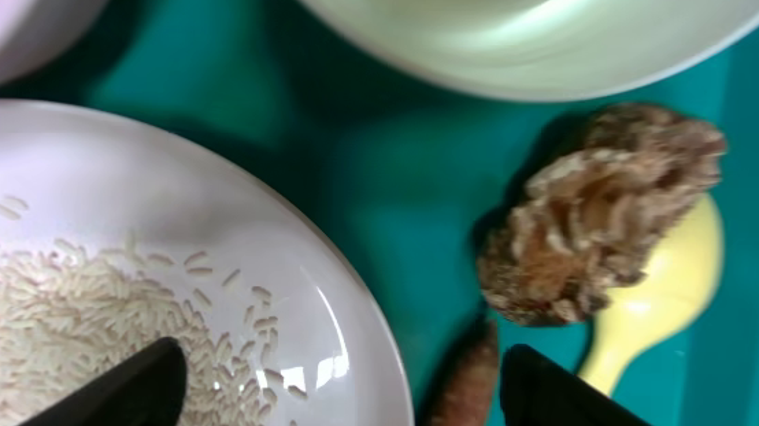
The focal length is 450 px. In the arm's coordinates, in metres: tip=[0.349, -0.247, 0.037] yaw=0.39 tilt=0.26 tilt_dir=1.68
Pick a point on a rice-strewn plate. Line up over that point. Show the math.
Rice-strewn plate: pixel (111, 232)
Where the gripper would land: (333, 307)
Offset right in the image ~ -0.060 m
Offset up in the image ~ 0.020 m
Image right, in the arm's axes = (cos(yaw), sin(yaw)) = (cos(0.39), sin(0.39)) = (0.925, 0.380)
Image up, in the arm's axes = (-sin(yaw), cos(yaw)) = (-0.380, 0.925)
Move = offset right * image right + offset up * image up = -0.060 * (0.925, 0.380) + 0.020 * (-0.380, 0.925) = (-0.063, -0.004) m
New position = tip + move = (0.349, -0.247) + (-0.063, -0.004) = (0.286, -0.251) m
Distance to move = sqrt((-0.063)**2 + (-0.004)**2) = 0.063 m
Lined up to begin with (within 0.02 m)? 0.063 >= 0.02, so no
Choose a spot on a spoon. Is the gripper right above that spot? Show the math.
Spoon: pixel (652, 306)
Where the gripper would land: (333, 307)
Offset right in the image ~ 0.092 m
Offset up in the image ~ -0.001 m
Image right, in the arm's axes = (cos(yaw), sin(yaw)) = (cos(0.39), sin(0.39)) = (0.925, 0.380)
Image up, in the arm's axes = (-sin(yaw), cos(yaw)) = (-0.380, 0.925)
Move = offset right * image right + offset up * image up = 0.092 * (0.925, 0.380) + (-0.001) * (-0.380, 0.925) = (0.085, 0.034) m
New position = tip + move = (0.349, -0.247) + (0.085, 0.034) = (0.434, -0.213) m
Distance to move = sqrt(0.085**2 + 0.034**2) = 0.092 m
Lined up (within 0.02 m)? 0.092 >= 0.02, so no
